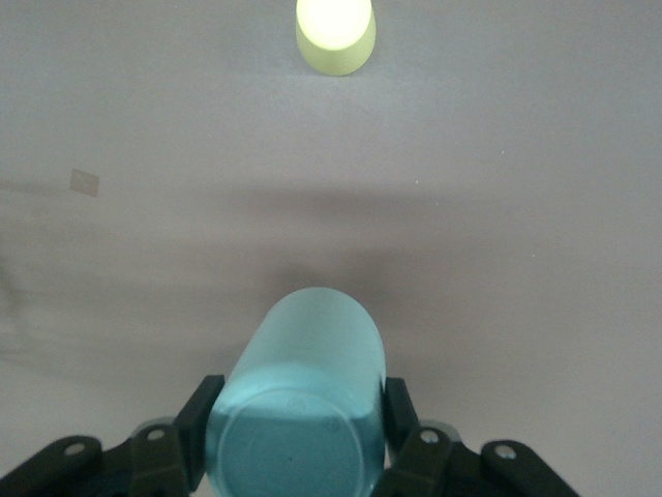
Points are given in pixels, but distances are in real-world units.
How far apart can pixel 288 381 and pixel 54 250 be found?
0.451 metres

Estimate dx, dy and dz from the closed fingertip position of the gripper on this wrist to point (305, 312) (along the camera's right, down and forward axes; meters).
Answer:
(-0.001, -0.034, 0.001)

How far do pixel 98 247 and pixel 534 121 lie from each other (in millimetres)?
485

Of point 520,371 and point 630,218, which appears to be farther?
point 520,371

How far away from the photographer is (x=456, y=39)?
0.377 metres

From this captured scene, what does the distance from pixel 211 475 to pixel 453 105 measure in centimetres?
37.9

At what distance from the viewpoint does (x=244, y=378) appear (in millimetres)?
123

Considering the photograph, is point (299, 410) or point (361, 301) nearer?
point (299, 410)

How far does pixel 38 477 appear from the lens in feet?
0.314

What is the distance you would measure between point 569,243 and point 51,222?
57.1cm

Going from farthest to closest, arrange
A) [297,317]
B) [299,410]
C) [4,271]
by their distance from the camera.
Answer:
[4,271], [297,317], [299,410]

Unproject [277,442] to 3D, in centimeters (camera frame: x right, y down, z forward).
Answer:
(-1.7, 5.7, 11.8)

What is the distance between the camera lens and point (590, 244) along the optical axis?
43.3 centimetres

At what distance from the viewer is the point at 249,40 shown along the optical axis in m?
0.382

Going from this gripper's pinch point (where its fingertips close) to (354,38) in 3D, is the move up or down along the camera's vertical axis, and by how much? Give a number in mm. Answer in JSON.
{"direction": "up", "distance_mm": 223}

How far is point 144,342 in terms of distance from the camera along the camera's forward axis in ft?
1.584

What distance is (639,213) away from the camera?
42.2cm

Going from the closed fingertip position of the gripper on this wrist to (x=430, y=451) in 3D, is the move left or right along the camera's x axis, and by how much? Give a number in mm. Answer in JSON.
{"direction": "right", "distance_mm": 37}

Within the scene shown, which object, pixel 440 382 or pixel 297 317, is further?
pixel 440 382

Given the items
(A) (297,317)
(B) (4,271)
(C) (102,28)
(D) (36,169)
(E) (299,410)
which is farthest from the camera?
(B) (4,271)

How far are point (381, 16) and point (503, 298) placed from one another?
32.3 centimetres

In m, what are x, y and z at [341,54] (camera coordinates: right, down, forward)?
(0.007, -0.159, 0.325)

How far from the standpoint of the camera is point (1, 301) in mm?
471

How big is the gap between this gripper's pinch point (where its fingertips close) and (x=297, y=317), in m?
0.033

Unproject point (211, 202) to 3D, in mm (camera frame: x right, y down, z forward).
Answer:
(-131, -51, 430)

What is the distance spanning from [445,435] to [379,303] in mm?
347

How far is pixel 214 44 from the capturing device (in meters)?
0.383
